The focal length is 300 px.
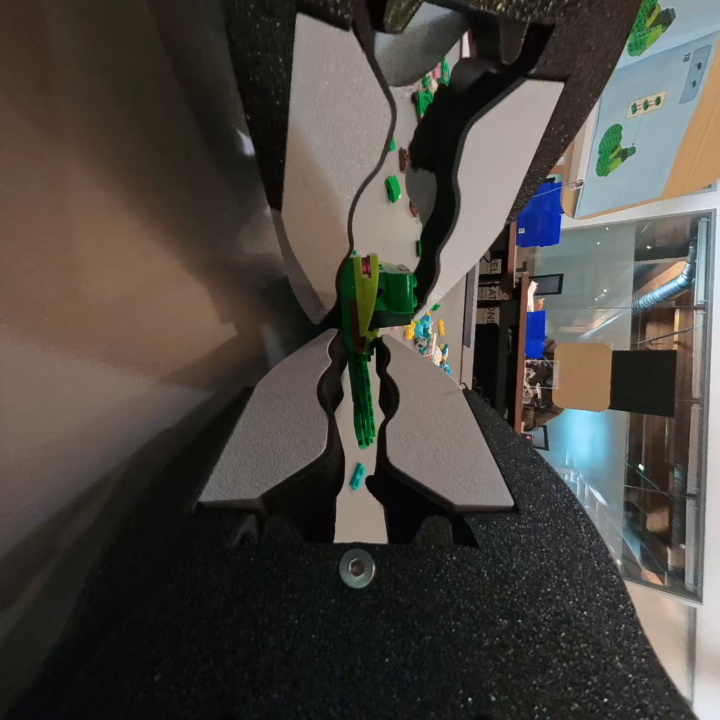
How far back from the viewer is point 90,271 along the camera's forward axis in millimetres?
75

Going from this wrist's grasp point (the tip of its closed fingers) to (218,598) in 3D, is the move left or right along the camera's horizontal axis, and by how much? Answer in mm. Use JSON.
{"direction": "left", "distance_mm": 22}

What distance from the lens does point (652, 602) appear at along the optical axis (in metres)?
2.989

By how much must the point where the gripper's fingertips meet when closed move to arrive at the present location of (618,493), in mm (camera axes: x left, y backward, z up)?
(-2721, -3041, -1419)

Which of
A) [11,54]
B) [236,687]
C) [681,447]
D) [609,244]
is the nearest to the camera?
[236,687]

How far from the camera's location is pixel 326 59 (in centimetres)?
6.7

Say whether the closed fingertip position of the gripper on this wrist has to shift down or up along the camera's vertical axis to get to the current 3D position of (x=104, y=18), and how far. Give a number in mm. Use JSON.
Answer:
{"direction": "up", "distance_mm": 74}

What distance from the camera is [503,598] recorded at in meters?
0.046

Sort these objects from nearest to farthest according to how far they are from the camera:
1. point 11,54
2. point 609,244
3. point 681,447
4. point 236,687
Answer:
1. point 236,687
2. point 11,54
3. point 681,447
4. point 609,244

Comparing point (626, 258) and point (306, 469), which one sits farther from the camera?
point (626, 258)

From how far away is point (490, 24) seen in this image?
0.240 feet

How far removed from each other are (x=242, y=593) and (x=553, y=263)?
14.220 ft

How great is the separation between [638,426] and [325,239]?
168.33 inches

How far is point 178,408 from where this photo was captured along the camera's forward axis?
0.096m

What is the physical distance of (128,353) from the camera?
0.271 ft

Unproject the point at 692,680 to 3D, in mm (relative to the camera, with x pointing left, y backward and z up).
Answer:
(-3080, -2796, -2969)

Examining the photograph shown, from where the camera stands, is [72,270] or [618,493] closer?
[72,270]

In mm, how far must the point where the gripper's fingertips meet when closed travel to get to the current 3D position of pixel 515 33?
105

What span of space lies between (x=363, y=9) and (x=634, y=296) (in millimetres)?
4463

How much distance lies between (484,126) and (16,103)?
0.109 metres

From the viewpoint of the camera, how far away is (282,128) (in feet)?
0.245

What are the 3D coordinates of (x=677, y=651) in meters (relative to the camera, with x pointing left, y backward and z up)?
(-3.034, -2.884, -2.780)

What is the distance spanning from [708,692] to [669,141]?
4893mm

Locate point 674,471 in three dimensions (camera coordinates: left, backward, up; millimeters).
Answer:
(-3123, -3000, -1112)

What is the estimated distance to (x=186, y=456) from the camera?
0.072m

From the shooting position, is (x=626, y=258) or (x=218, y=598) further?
(x=626, y=258)
